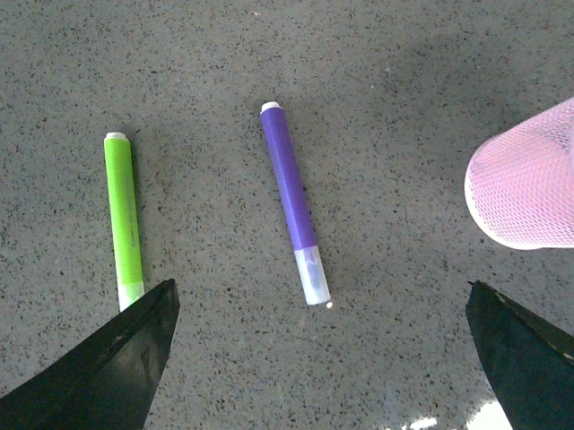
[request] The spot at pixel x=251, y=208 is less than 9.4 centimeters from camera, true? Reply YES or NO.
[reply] NO
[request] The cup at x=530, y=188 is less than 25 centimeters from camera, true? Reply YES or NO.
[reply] YES
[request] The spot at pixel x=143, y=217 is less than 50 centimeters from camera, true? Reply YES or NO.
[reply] YES
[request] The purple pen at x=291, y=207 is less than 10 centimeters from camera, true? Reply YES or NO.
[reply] NO
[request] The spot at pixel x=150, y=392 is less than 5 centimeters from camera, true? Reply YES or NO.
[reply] NO
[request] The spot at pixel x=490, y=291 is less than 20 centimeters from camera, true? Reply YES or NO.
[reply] YES
